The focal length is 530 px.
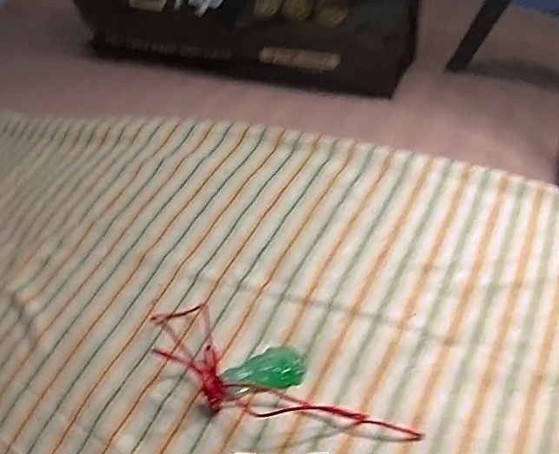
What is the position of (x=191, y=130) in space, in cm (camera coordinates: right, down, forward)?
(-4.8, -5.4, 28.8)

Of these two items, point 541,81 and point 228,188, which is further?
point 541,81

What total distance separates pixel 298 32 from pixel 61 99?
164 millimetres

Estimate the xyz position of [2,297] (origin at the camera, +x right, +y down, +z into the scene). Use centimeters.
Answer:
(-12.8, 2.7, 22.0)

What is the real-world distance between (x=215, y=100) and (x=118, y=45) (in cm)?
10.8

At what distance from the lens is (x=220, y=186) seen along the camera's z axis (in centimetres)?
25.8

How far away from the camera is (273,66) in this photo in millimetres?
322

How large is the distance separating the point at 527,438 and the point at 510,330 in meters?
0.045

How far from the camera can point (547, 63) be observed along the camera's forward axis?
35.0 cm

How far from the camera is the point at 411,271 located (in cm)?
21.3

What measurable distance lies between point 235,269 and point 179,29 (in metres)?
0.190

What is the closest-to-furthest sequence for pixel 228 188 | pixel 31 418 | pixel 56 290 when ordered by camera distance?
pixel 31 418 < pixel 56 290 < pixel 228 188

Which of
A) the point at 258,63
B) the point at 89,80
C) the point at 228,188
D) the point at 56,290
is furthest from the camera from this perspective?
the point at 89,80

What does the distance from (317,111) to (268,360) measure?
0.547ft

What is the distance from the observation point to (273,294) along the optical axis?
21.0 centimetres

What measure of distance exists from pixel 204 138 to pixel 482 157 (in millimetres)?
148

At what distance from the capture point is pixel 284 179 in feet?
0.846

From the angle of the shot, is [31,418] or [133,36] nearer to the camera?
[31,418]

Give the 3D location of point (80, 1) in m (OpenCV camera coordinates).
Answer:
(-0.143, -0.172, 0.348)

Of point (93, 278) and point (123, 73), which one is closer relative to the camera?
point (93, 278)

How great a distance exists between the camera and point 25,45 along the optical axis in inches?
16.39

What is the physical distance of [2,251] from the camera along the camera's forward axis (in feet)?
0.797

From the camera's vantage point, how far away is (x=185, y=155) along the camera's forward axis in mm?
277
